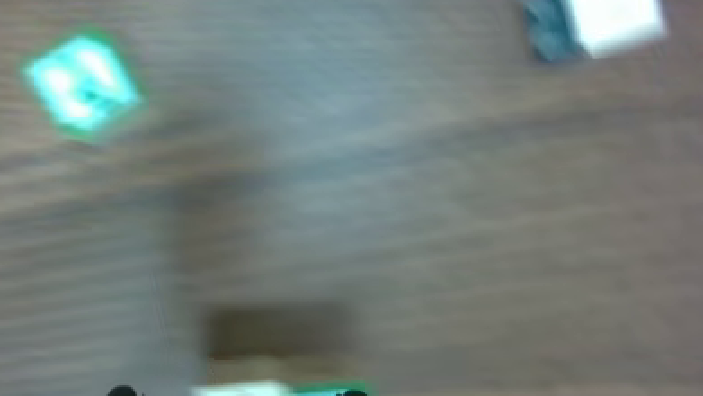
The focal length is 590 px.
- From the camera, how far is point 135,229? Use m.
= 0.220
- what is distance between point 114,377 and point 135,229
Use m.
= 0.061
- I want to know how far point 554,27 is from the camera. Use m.
= 0.232
- Estimate how far from the lens point 453,285 is. Use m.
= 0.247
- distance camera point 114,377
Use m.
= 0.221
- Camera-to-point 603,177 range? Use m.
= 0.256
